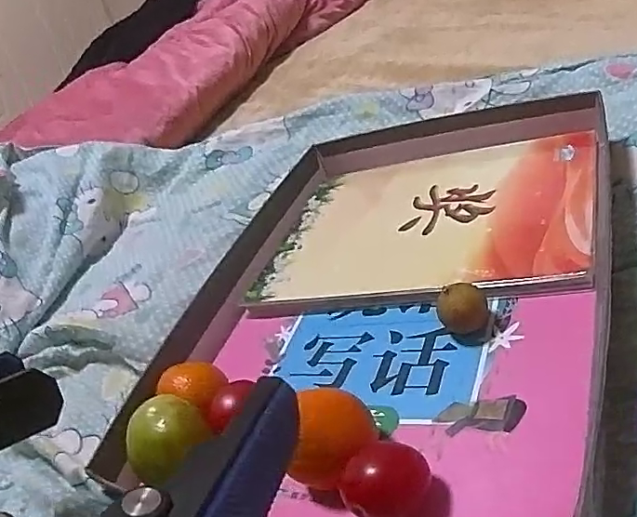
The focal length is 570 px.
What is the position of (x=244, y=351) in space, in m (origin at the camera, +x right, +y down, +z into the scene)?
(-0.044, 0.053, 0.324)

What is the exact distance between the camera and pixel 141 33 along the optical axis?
57.10 inches

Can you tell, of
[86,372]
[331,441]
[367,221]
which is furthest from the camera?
[86,372]

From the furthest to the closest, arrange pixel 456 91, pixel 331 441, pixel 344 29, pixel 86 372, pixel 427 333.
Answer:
pixel 344 29, pixel 456 91, pixel 86 372, pixel 427 333, pixel 331 441

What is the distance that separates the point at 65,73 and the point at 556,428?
9.518ft

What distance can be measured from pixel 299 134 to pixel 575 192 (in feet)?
1.033

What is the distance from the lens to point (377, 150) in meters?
0.422

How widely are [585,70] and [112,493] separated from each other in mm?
444

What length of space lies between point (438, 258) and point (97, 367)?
10.10 inches

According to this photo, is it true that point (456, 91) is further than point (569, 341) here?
Yes

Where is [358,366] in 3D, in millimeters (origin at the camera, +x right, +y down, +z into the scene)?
(18, 52, 272)

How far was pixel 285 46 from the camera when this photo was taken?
970 millimetres

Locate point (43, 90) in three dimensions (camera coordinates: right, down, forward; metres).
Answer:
(-1.370, -0.754, 2.441)

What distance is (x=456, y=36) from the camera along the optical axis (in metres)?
0.651

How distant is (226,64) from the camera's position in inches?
31.08

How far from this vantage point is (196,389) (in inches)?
10.42

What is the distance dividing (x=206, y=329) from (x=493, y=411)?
0.602 feet

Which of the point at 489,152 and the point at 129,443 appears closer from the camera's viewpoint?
the point at 129,443

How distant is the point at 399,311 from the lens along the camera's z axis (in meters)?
0.288

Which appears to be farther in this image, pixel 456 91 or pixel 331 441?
pixel 456 91

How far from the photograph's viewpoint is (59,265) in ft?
1.645

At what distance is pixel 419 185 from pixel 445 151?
1.62 inches

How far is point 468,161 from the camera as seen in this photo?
14.27 inches
